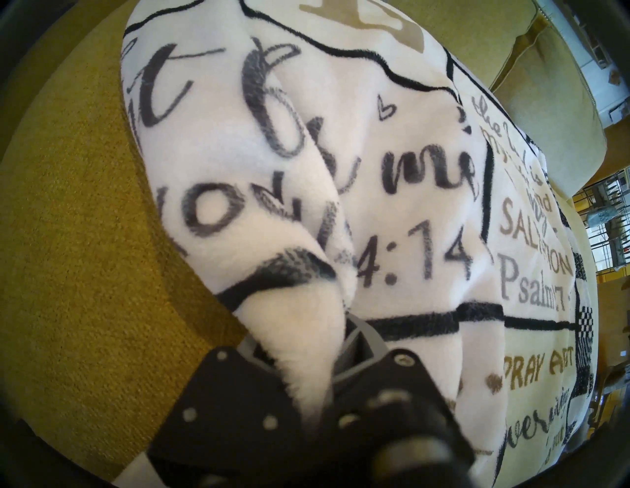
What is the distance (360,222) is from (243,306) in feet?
0.253

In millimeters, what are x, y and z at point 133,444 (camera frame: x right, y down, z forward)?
(-80, 88, 79)

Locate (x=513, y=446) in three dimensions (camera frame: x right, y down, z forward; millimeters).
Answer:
(158, 160, 135)

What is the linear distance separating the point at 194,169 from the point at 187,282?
2.22 inches

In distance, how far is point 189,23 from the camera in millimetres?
89

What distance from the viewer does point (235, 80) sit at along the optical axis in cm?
8.8

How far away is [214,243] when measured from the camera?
0.079 metres

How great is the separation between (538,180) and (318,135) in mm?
397

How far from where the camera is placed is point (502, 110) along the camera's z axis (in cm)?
29.2

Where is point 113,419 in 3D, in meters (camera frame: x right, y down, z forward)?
(-0.088, 0.077, 0.079)

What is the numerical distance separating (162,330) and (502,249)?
236mm

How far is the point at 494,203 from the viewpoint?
178 mm

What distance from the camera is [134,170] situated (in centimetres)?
11.4

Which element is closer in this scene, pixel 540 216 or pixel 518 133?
pixel 540 216

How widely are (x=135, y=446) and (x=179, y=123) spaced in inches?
5.41

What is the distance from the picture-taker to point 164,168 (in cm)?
8.2

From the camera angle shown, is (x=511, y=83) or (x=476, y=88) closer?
(x=476, y=88)

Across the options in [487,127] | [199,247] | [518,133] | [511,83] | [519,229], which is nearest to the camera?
[199,247]

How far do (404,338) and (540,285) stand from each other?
19.4 cm

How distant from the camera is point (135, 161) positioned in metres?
0.115

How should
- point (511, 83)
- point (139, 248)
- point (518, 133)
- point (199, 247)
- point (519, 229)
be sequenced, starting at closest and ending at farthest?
point (199, 247), point (139, 248), point (519, 229), point (518, 133), point (511, 83)

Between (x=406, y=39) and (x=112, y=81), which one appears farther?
(x=406, y=39)

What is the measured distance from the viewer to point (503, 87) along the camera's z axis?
1.332ft
